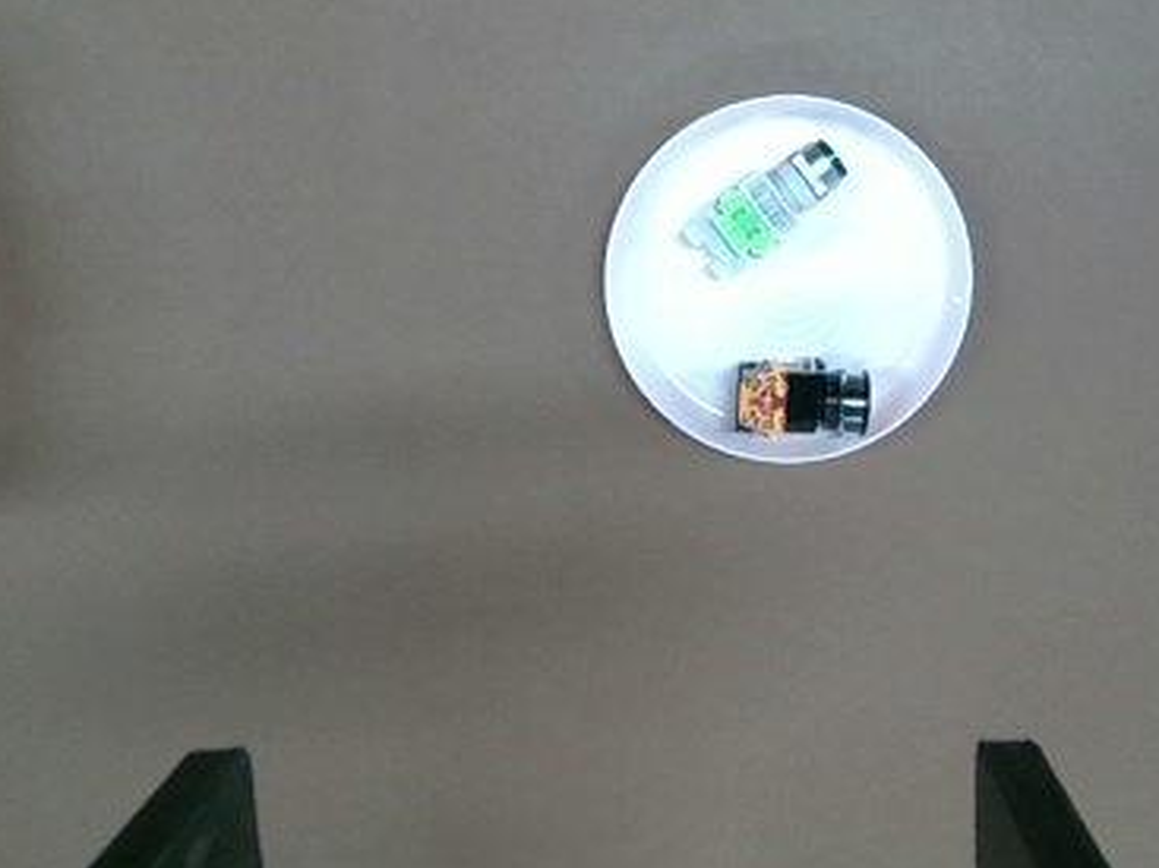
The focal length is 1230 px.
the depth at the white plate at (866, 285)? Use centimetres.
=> 62.7 cm
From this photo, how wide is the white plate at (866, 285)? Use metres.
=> 0.185 m
